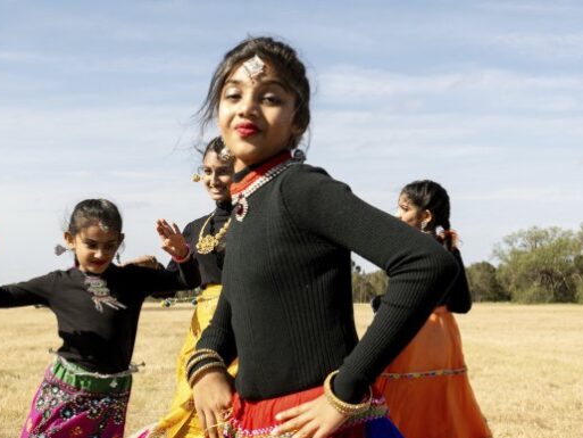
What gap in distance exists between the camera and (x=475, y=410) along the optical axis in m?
5.94

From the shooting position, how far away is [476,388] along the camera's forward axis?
13.8 meters

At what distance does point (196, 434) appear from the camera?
5.31m

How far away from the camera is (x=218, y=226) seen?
6.26 meters

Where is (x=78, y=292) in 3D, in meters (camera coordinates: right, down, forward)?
(-1.34, 0.46, 5.93)

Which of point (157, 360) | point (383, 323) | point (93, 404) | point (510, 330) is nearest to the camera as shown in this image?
point (383, 323)

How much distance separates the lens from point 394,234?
2.39 meters

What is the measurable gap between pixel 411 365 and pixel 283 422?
10.8 feet

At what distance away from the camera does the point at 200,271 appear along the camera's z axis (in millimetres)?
6238

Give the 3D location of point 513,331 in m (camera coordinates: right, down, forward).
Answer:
(7.40, 3.76, 31.67)

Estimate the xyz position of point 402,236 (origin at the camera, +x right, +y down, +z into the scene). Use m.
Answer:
(0.28, 0.04, 2.39)

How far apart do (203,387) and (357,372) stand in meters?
0.62

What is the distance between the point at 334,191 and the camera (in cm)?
247

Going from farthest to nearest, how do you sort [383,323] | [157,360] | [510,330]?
1. [510,330]
2. [157,360]
3. [383,323]

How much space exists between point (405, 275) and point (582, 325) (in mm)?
36898

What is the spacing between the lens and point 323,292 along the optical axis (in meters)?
2.52

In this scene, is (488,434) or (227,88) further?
(488,434)

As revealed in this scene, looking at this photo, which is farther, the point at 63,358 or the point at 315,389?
the point at 63,358

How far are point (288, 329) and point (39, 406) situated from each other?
366 centimetres

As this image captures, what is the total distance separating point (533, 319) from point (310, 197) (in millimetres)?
43804

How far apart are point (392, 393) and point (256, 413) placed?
3.14 metres

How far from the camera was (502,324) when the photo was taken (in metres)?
37.4

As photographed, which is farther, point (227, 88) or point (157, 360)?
point (157, 360)
